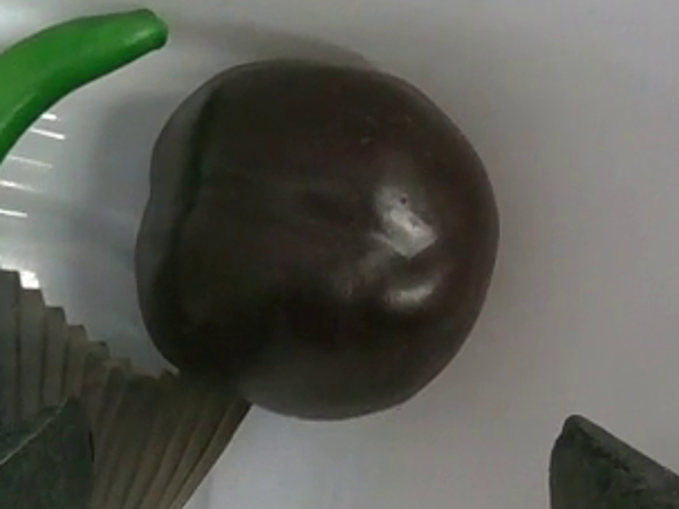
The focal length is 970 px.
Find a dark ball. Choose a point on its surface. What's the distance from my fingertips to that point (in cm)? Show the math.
Where the fingertips would meet: pixel (315, 443), depth ~ 14.9 cm
Dark ball: pixel (314, 254), depth ~ 14.6 cm
Forward = object depth - fingertip depth = 14.6 - 14.9 = -0.3 cm
Right of the fingertips ~ 0.0 cm
Down from the fingertips ~ -2.9 cm
Total distance = sqrt(forward**2 + right**2 + down**2) = sqrt((-0.3)**2 + 0.0**2 + (-2.9)**2) = 2.9 cm
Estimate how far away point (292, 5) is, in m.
0.155
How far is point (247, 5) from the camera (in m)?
0.156
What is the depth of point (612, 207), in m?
0.155
